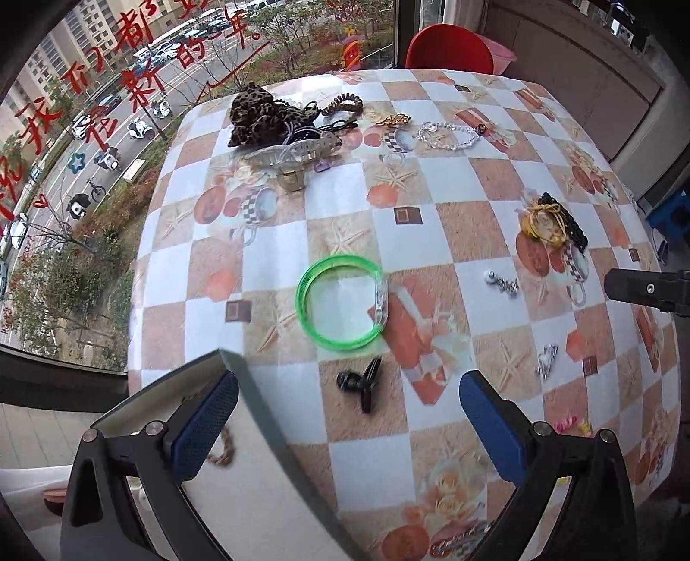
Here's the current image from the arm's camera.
The range from the camera to the spot at pixel <434, 422> is 0.184 m.
The range from the camera to the spot at pixel <204, 441> is 0.071 m.
The range from the camera to the spot at pixel <144, 389> is 0.166 m.
The range from the camera to the spot at pixel <179, 197> is 0.268 m.
The range from the camera to the spot at pixel <215, 457> is 0.176 m.
The range from the camera to the spot at pixel <547, 342> is 0.193 m.
Seen from the camera, the spot at pixel <404, 189> lies at a depth of 0.250 m.
